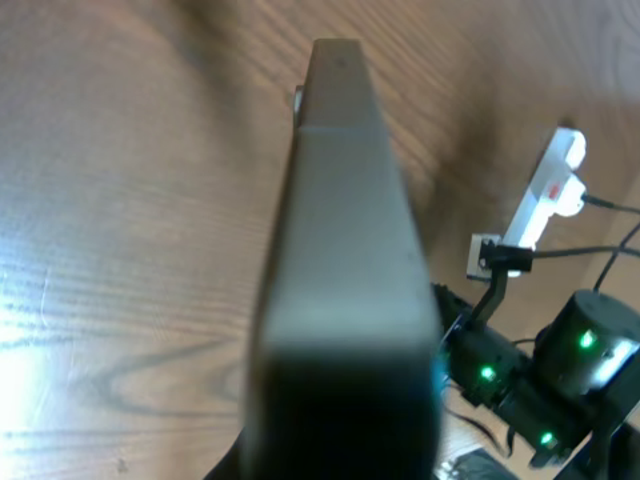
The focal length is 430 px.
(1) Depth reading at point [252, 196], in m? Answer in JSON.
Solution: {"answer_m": 0.31}
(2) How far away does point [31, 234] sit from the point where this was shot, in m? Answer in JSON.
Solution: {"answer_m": 0.23}
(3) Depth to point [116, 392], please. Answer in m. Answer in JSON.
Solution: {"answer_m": 0.31}
